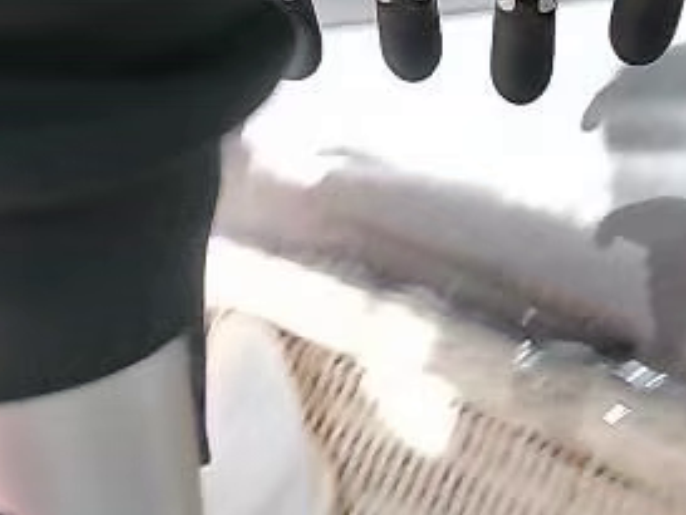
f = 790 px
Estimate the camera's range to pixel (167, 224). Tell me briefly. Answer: The camera sees pixel (167, 224) at a depth of 6.5 centimetres.
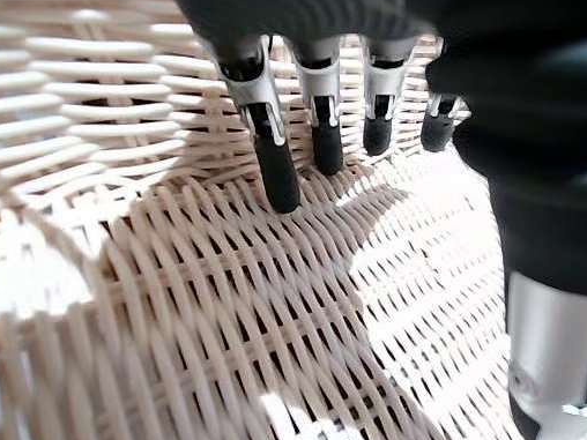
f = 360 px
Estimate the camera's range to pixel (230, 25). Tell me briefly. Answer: The camera sees pixel (230, 25) at a depth of 8.3 centimetres.
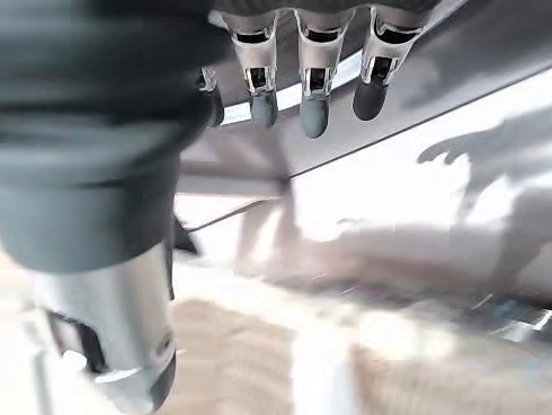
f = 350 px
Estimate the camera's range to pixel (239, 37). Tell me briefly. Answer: The camera sees pixel (239, 37) at a depth of 13.5 centimetres.
